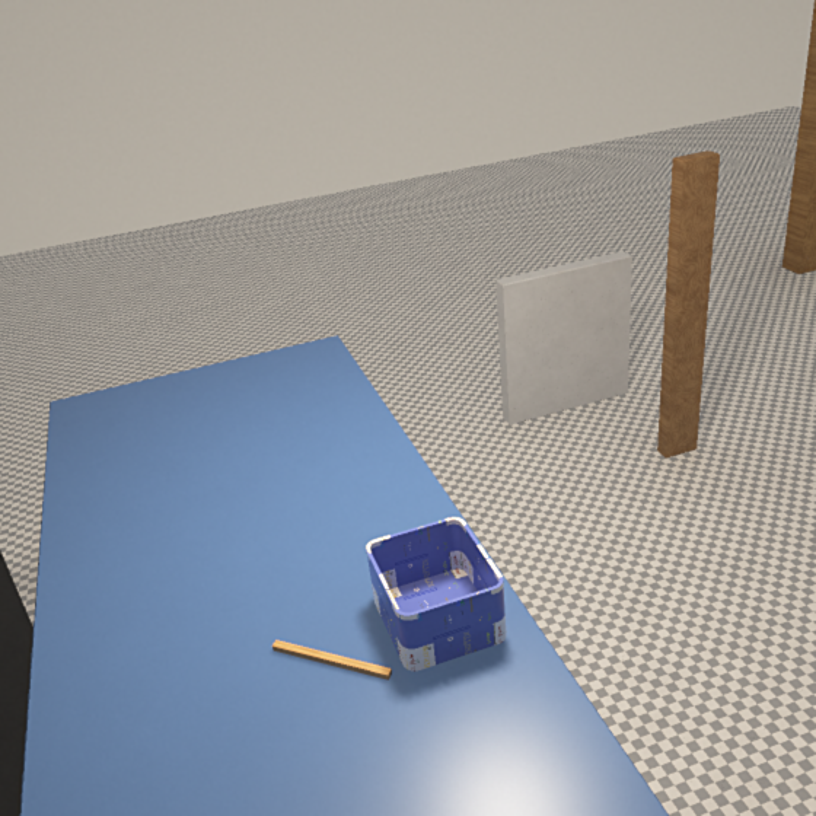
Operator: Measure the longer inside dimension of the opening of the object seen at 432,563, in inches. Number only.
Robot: 5.1
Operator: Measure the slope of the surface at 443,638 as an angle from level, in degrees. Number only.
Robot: 90
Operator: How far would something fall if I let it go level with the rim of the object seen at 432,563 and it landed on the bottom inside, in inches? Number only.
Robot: 3.0
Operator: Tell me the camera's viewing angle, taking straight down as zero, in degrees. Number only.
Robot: 61
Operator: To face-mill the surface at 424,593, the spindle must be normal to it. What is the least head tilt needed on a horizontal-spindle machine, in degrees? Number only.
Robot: 90
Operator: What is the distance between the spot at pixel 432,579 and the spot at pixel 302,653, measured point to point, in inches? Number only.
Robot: 7.3
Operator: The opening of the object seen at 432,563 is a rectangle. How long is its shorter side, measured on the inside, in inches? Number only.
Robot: 4.5
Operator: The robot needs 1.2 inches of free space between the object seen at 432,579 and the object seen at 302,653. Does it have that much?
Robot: no
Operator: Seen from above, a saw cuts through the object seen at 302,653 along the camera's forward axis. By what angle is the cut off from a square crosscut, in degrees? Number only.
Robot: 23
